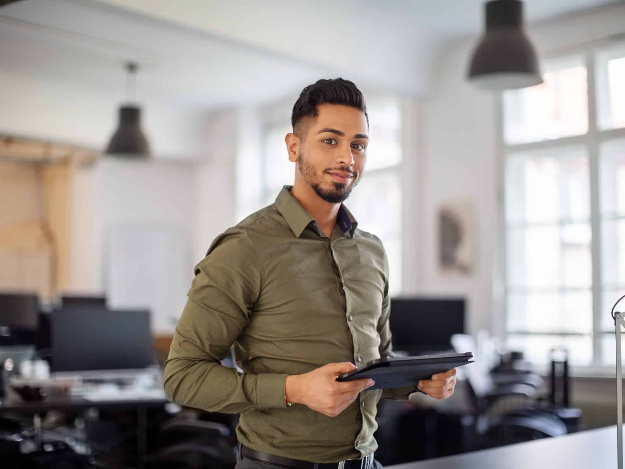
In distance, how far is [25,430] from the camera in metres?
4.11

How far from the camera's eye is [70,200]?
939 centimetres

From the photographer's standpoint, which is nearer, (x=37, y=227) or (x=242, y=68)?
(x=242, y=68)

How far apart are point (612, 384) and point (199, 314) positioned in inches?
191

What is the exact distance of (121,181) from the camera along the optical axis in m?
9.93

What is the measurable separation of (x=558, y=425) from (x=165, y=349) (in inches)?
196

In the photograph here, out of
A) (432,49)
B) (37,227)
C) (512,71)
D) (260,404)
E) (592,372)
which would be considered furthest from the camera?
(37,227)

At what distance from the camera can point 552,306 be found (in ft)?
20.4

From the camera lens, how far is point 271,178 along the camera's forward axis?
368 inches

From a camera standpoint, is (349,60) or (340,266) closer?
(340,266)

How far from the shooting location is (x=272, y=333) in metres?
1.65

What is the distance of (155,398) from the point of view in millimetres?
3884

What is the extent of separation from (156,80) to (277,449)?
6963 millimetres

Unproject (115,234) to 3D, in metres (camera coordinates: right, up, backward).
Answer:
(-2.65, -0.01, -9.81)

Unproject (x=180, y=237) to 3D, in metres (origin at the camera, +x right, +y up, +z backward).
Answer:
(-1.85, -0.04, -10.25)

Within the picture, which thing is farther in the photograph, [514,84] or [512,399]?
[512,399]

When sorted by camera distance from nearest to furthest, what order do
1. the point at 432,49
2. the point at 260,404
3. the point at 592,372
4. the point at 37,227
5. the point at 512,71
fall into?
the point at 260,404
the point at 512,71
the point at 592,372
the point at 432,49
the point at 37,227

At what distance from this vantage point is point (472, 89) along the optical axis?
6791 mm

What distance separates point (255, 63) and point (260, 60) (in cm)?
16

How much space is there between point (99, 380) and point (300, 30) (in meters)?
2.96

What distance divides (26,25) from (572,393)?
5.42m

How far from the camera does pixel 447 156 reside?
275 inches

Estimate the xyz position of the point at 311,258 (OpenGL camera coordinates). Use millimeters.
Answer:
(-3, -57, -1722)
